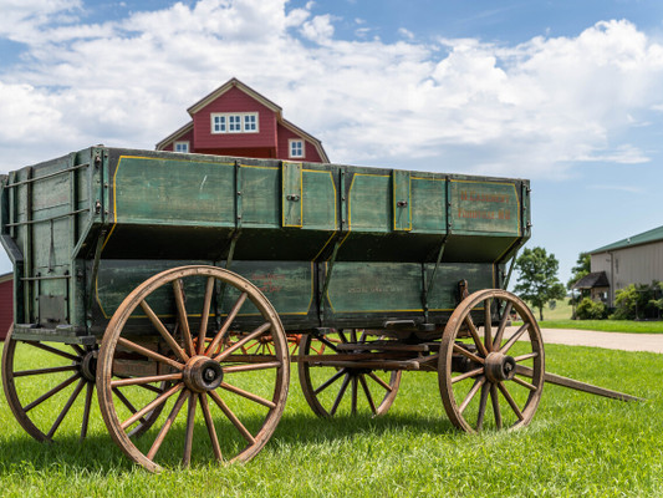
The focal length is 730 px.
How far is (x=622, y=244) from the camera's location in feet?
180

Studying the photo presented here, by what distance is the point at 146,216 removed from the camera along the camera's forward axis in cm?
596

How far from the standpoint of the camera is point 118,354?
750cm

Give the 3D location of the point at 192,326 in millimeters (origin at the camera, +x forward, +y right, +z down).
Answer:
(6477, -1232, 687)

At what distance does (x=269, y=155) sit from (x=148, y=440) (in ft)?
84.2

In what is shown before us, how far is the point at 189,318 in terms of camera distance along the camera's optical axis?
21.1ft

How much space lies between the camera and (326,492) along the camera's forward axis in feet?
17.1

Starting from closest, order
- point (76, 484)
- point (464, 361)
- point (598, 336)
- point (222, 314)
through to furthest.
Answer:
1. point (76, 484)
2. point (222, 314)
3. point (464, 361)
4. point (598, 336)

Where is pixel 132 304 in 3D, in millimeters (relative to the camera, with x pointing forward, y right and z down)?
(5552, -1510, 420)

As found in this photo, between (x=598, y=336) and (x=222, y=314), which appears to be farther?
(x=598, y=336)

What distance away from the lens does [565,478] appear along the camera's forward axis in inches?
223

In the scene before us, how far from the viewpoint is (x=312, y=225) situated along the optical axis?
6741 millimetres

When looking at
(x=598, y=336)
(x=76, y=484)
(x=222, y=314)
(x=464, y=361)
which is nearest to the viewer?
(x=76, y=484)

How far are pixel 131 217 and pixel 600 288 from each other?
56782 mm

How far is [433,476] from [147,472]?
2.18 metres

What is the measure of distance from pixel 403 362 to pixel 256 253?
1847 millimetres

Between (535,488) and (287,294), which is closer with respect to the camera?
(535,488)

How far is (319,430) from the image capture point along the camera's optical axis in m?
7.55

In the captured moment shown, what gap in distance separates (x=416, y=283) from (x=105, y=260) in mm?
3307

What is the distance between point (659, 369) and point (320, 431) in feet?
28.3

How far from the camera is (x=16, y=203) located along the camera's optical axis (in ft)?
23.1

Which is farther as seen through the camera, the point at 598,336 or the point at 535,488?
the point at 598,336

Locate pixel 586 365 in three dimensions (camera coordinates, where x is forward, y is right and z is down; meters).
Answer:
(14.56, 5.03, 2.30)
